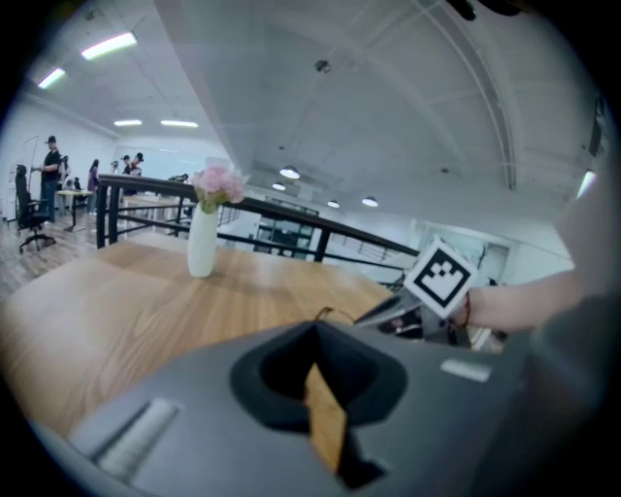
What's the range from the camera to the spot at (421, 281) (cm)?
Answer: The spot at (421, 281) sits about 14.0 centimetres away.
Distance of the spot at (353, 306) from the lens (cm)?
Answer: Close to 43.2 centimetres.
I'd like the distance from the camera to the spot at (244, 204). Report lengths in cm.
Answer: 69.1 centimetres, roughly.
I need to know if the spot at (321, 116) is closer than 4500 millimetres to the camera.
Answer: Yes.
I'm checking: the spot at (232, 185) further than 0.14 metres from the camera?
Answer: Yes.
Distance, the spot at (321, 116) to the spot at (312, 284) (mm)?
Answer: It's about 3560 millimetres.
